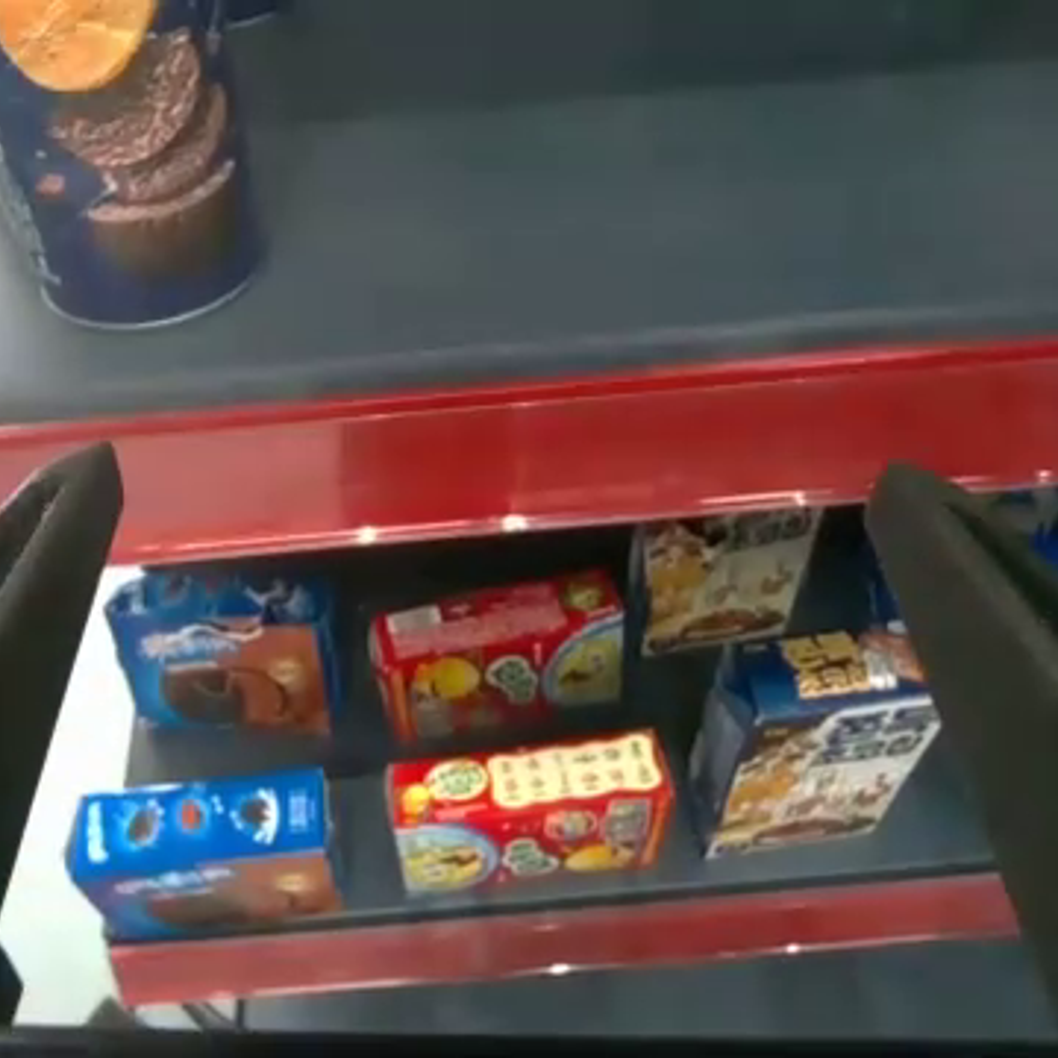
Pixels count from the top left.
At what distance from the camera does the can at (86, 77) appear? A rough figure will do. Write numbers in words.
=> two hundred six millimetres
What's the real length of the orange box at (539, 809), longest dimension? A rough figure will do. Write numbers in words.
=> one hundred forty-six millimetres
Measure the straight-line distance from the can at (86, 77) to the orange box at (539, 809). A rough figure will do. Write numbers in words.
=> four hundred one millimetres
